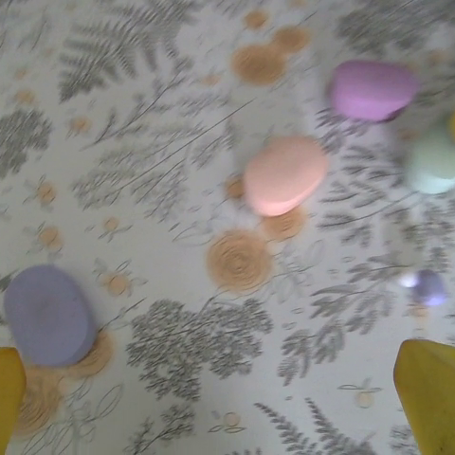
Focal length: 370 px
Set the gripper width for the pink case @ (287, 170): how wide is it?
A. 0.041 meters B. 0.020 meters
A

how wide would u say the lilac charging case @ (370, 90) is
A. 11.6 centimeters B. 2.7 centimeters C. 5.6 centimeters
C

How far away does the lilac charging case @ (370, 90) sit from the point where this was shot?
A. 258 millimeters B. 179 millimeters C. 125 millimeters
A

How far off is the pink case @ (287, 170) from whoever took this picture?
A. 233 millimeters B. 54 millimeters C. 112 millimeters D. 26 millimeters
A

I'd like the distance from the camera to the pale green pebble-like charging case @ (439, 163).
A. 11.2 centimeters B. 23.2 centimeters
B

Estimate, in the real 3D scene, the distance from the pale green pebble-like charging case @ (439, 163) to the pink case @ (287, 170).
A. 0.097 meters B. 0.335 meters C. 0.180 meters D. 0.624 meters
A

